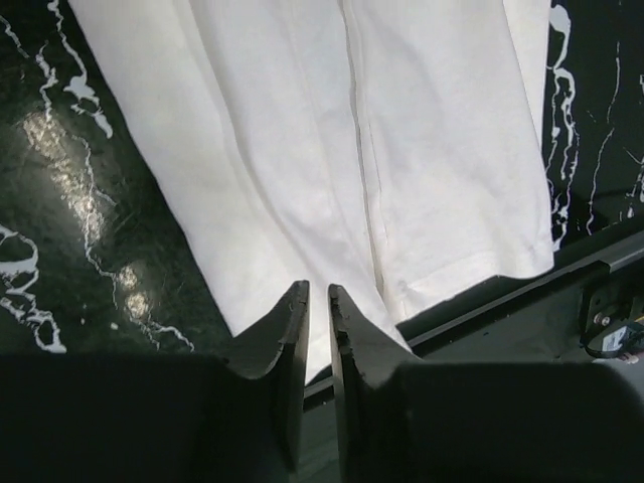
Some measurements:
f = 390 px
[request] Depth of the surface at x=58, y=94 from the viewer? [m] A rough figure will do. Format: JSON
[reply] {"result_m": 0.16}
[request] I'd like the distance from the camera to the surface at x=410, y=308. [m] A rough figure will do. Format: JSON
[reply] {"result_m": 0.28}
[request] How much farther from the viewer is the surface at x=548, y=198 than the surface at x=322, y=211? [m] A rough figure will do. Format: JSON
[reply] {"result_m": 0.05}
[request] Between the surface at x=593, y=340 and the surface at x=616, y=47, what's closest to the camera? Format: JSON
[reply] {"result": "surface at x=616, y=47"}
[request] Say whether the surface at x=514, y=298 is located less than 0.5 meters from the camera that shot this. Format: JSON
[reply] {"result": true}
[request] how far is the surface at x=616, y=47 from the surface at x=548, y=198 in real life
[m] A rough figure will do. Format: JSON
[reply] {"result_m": 0.11}
